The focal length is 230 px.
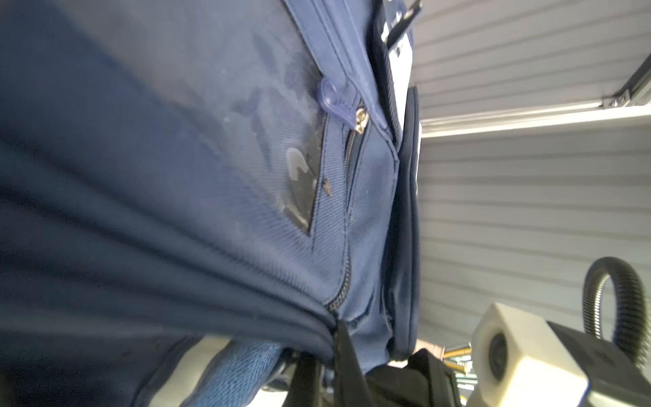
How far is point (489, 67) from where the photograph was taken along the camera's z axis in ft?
1.627

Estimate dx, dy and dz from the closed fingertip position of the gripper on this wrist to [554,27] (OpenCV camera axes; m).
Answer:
(0.397, -0.335, 0.299)

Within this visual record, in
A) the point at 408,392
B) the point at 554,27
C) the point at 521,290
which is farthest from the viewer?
the point at 521,290

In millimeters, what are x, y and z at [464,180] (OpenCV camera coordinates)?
(414, -62, 679)

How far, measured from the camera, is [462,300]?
0.624 m

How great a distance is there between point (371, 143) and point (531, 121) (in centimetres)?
71.4

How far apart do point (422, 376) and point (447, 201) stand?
646 mm

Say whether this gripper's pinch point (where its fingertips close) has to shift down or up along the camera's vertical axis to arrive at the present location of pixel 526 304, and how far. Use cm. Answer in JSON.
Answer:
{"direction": "down", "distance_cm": 17.9}

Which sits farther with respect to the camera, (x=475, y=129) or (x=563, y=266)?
(x=475, y=129)

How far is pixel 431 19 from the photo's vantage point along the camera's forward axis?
0.425 meters

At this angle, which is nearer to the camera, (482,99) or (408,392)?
(408,392)

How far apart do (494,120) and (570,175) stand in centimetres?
21.5

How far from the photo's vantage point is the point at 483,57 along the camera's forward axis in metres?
0.475

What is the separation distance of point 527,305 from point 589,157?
358 millimetres

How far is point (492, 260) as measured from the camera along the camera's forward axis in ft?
1.983

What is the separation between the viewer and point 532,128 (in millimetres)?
612

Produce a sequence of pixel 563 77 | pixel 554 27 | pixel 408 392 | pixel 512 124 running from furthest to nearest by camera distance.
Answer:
1. pixel 512 124
2. pixel 563 77
3. pixel 554 27
4. pixel 408 392

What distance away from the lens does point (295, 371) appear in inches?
2.65

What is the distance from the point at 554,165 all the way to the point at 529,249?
20.7cm

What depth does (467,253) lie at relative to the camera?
2.095 ft

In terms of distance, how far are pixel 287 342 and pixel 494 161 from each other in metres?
0.768

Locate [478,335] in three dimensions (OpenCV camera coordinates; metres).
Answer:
(0.077, 0.062, 0.114)

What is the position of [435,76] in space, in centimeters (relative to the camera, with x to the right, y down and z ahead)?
(26.8, -28.8, 55.4)

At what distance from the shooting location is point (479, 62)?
48.9cm

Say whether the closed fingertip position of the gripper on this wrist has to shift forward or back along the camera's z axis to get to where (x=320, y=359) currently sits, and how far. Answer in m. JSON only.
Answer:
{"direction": "back", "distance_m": 0.022}

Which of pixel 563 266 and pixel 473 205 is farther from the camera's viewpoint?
pixel 473 205

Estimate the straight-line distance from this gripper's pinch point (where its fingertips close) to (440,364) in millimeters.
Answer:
107
